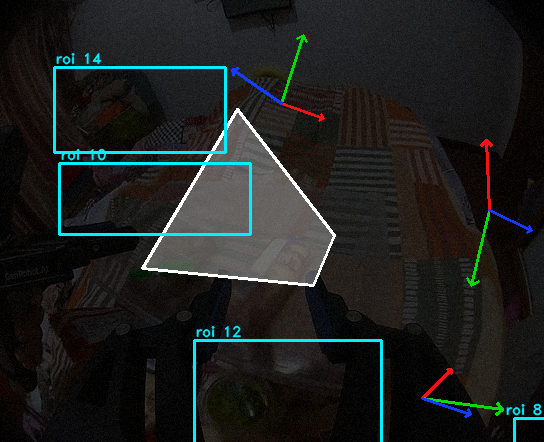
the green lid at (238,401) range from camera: 10.7 cm
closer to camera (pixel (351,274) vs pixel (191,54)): Pixel (351,274)
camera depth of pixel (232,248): 24.2 cm
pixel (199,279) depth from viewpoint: 21.8 cm
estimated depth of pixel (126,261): 25.8 cm
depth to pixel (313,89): 51.4 cm
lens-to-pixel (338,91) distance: 50.3 cm
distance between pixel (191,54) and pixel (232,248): 149.2 cm
